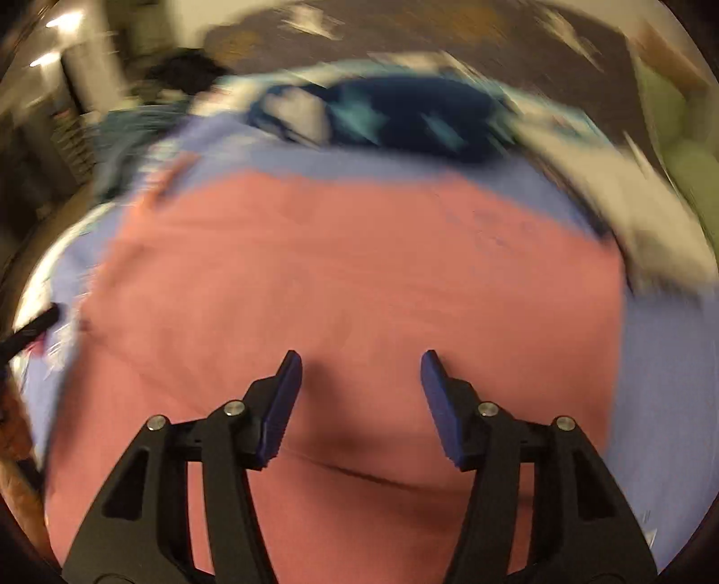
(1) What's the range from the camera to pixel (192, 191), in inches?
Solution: Looks like 10.1 in.
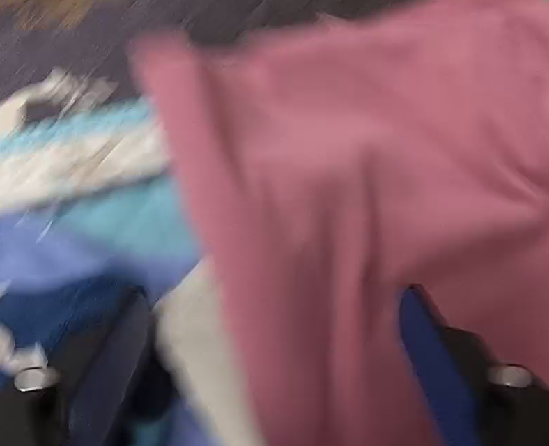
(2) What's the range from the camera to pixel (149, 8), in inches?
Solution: Looks like 26.7 in.
